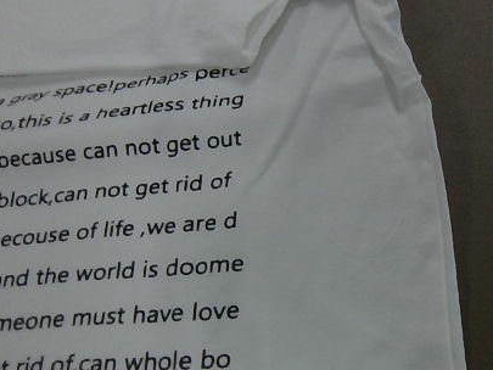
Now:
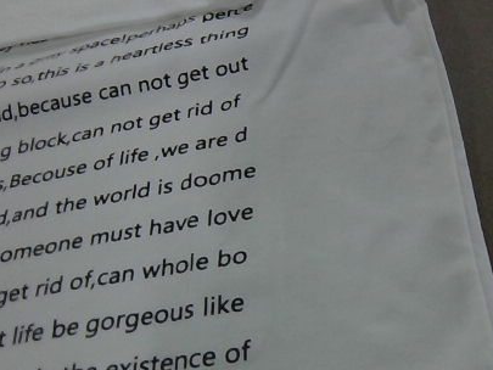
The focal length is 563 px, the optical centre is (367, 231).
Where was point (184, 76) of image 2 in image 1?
[174, 143]
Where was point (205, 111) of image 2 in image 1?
[194, 186]
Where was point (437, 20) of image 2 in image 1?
[441, 111]
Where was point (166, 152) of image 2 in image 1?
[152, 229]
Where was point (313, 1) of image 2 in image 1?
[313, 73]
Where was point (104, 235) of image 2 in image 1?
[86, 316]
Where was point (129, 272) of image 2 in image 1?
[111, 361]
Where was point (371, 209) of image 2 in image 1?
[358, 325]
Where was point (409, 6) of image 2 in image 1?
[413, 98]
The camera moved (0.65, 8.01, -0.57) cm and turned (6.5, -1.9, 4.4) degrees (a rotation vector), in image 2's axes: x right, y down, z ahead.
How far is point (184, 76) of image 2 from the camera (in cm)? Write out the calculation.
In image 1: (174, 143)
Lens distortion: small
Corrected for the turn = (174, 143) rotated by (-6.5, 1.9, -4.4) degrees = (193, 222)
Disparity in y = 222 - 76 = 146 px
Pixels from centre = 222 - 231 = -9 px
Depth = (focal length * move down - pixels from centre * move ahead) / disparity = (563 * 8.01 - (-9) * (-0.57)) / 146 = (4509.63 - 5.13) / 146 = 4504.5 / 146 = 30.9 cm
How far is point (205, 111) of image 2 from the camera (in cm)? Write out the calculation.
In image 1: (194, 186)
Lens distortion: small
Corrected for the turn = (194, 186) rotated by (-6.5, 1.9, -4.4) degrees = (214, 263)
Disparity in y = 263 - 111 = 152 px
Pixels from centre = 263 - 231 = 32 px
Depth = (focal length * move down - pixels from centre * move ahead) / disparity = (563 * 8.01 - 32 * (-0.57)) / 152 = (4509.63 - (-18.24)) / 152 = 4527.87 / 152 = 29.8 cm
